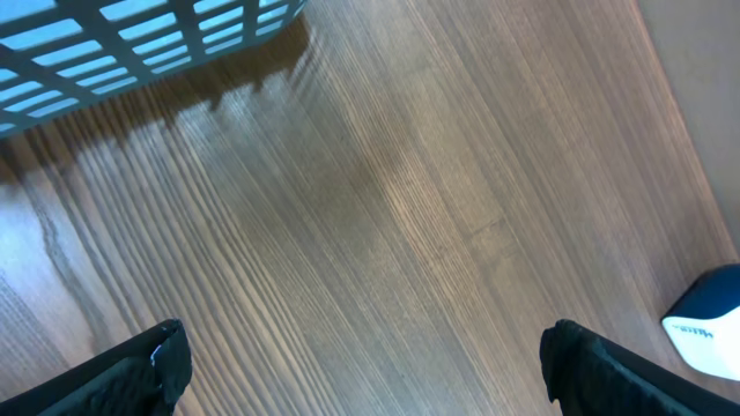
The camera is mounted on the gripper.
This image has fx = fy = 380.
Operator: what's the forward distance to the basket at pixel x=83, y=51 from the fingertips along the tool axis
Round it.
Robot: approximately 12 centimetres
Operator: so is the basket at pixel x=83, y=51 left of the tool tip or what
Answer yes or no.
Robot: yes
